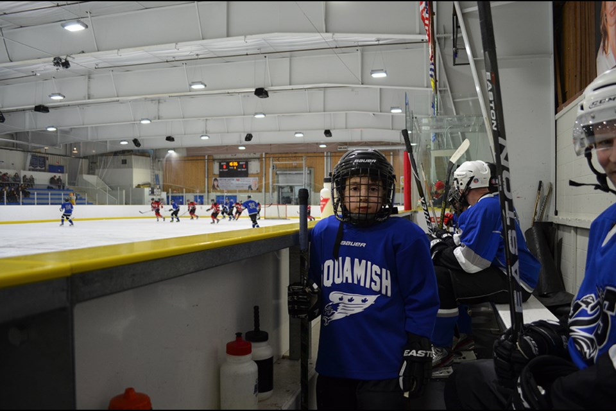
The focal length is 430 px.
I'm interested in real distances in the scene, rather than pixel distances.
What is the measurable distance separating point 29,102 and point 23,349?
1716 cm

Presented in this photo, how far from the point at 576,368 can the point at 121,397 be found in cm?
104

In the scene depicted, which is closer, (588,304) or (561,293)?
(588,304)

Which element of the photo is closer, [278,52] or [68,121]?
[278,52]

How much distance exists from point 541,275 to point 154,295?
4.38 meters

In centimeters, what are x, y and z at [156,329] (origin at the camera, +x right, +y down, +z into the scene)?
(-36, 29, 103)

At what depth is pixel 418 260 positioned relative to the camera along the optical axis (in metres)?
1.36

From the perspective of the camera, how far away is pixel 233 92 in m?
13.1

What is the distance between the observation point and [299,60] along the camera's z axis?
1184 cm

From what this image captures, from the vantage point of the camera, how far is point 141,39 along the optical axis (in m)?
9.31

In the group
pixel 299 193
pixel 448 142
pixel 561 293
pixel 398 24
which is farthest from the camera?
pixel 398 24

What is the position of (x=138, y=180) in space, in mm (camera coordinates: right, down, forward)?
(-8971, -1345, 23078)

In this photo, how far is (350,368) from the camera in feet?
4.40

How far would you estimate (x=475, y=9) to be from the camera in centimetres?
489

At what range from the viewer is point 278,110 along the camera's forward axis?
1553 centimetres

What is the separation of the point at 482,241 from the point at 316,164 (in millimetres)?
20356

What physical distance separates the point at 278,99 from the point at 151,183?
11.3m

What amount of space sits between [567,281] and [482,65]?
291 centimetres

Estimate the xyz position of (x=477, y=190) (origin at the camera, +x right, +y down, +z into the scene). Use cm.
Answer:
(109, -10, 279)

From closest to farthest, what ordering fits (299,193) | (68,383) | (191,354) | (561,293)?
(68,383)
(191,354)
(299,193)
(561,293)

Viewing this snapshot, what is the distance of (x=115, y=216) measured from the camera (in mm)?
14422

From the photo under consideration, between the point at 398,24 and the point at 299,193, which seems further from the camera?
the point at 398,24

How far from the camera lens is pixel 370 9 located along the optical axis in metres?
7.68
